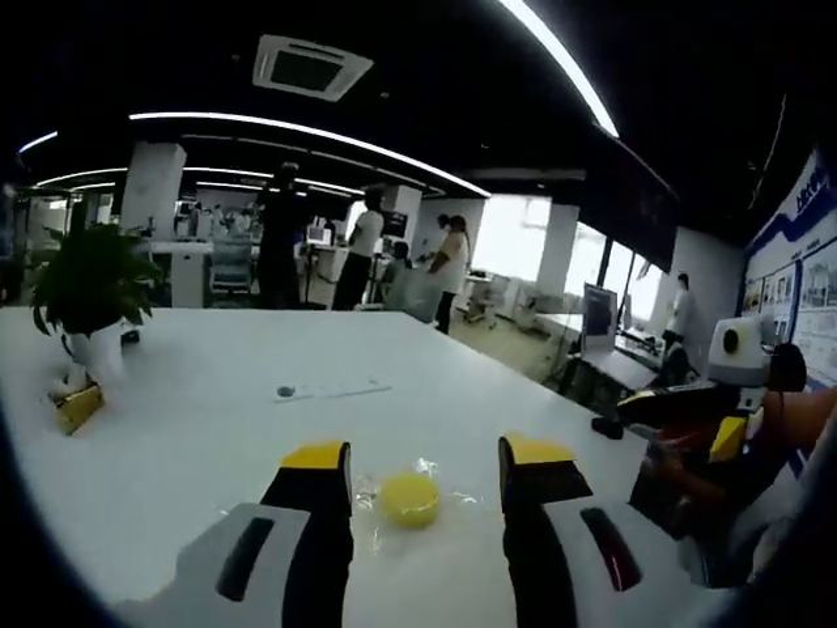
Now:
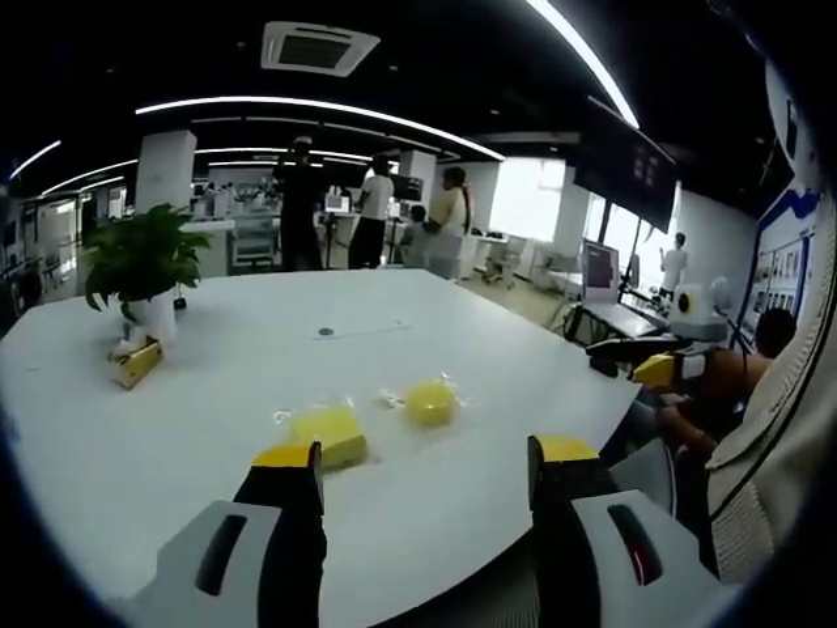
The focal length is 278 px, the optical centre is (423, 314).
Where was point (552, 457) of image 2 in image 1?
on the gripper
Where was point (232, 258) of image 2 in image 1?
[208, 284]
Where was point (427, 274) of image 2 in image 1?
[408, 318]
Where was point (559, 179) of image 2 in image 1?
[544, 217]
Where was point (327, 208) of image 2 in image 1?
[308, 240]
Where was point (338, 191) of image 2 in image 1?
[321, 223]
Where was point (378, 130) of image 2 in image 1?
[365, 161]
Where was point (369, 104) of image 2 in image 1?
[358, 133]
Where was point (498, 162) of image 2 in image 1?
[484, 199]
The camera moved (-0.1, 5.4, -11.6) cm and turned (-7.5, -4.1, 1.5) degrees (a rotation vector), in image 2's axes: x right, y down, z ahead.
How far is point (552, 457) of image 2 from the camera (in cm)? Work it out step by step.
In image 1: it moves with the camera, so can't triangulate
Depth ≈ 8.1 cm
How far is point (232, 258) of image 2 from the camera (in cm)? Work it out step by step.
In image 1: (208, 284)
Lens distortion: too large to triangulate
Depth ≈ 260.7 cm
